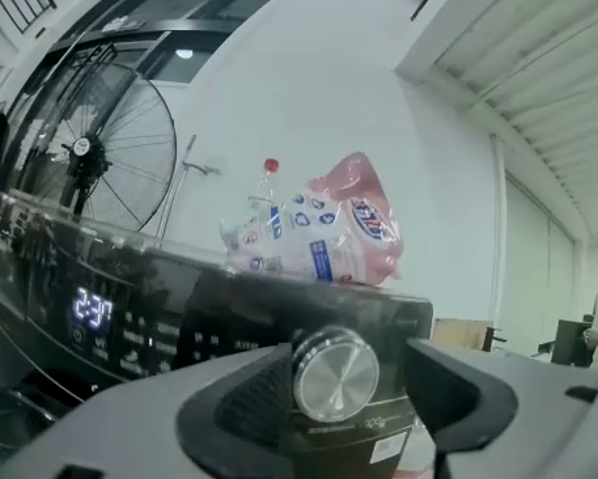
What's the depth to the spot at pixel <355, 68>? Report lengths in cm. 104.4
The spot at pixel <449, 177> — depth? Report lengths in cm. 103.6
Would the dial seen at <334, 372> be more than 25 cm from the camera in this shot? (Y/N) N
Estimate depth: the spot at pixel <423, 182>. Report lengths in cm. 100.6
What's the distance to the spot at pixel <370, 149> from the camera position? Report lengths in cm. 98.6
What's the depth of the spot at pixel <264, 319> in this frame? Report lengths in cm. 12.3
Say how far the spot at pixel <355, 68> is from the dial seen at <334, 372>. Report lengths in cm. 157.6
